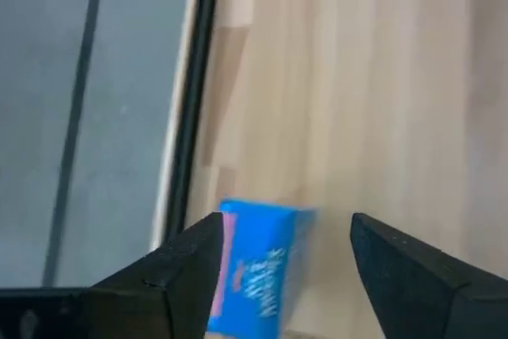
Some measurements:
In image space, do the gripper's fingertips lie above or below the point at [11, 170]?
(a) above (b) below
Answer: b
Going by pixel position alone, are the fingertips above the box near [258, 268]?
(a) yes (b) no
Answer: a
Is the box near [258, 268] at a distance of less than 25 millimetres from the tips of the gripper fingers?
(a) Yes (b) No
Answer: b
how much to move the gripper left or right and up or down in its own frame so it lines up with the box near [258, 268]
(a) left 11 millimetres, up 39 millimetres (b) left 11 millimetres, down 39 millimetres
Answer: b
